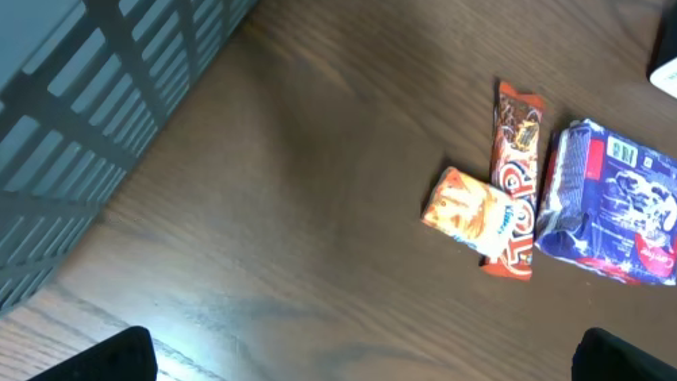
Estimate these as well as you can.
tool-frame move to the grey slatted basket at (27,169) (centimetres; count right and up and forward as positive): (-13.2, +0.6, +8.9)
